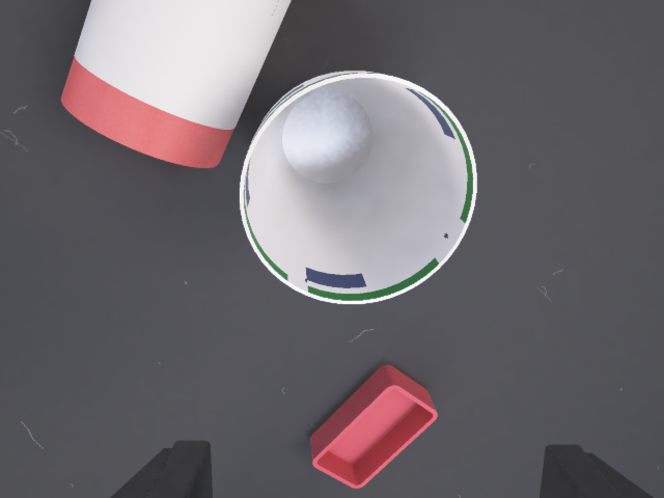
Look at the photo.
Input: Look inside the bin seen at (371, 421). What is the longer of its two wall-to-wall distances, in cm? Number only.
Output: 6.2
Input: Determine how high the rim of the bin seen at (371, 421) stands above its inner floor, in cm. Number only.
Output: 1.5
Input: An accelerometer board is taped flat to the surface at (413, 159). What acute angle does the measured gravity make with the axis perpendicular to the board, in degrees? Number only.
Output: 81
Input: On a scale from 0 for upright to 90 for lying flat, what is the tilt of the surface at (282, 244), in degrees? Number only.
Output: 5
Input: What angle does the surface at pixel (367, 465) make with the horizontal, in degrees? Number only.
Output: 90
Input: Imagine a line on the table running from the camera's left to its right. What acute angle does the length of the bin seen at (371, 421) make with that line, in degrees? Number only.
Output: 49
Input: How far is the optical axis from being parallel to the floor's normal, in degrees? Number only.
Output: 24
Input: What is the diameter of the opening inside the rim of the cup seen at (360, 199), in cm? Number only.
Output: 6.4
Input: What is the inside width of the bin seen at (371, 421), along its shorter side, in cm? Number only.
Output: 3.2
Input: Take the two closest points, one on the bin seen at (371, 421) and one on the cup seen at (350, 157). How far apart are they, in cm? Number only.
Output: 10.0
